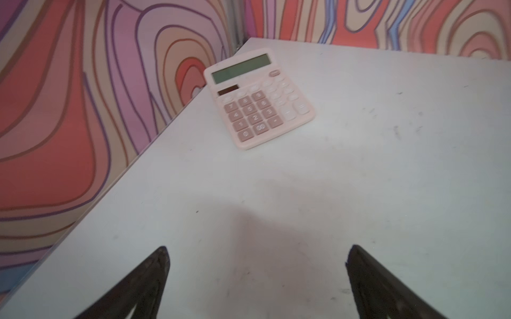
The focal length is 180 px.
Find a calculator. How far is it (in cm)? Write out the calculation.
Position in the image: (263, 105)
Endpoints: (219, 112), (290, 79)
Size in the image = sqrt((290 - 219)^2 + (112 - 79)^2) = 78 px
True size: about 11.8 cm
Distance = focal length * true size / size in the image = 180 * 11.8 / 78 = 27.2 cm
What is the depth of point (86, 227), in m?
0.197
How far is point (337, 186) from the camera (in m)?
0.192
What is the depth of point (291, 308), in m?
0.137
